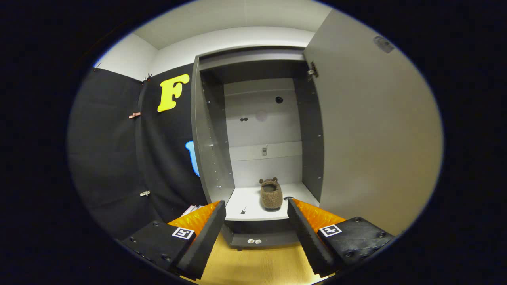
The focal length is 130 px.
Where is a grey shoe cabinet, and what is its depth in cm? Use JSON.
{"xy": [210, 158], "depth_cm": 38.7}
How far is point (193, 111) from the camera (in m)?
0.30
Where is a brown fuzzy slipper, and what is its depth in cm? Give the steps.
Location: (271, 194)
Edge pixels: (260, 195), (282, 193)
Apparent size = sqrt((282 - 260)^2 + (195 - 193)^2) = 22 px
Actual size ≈ 7.3 cm
Depth = focal length * actual size / apparent size = 130 * 7.3 / 22 = 43.1 cm
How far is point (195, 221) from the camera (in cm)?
8.8
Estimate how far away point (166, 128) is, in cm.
69.0
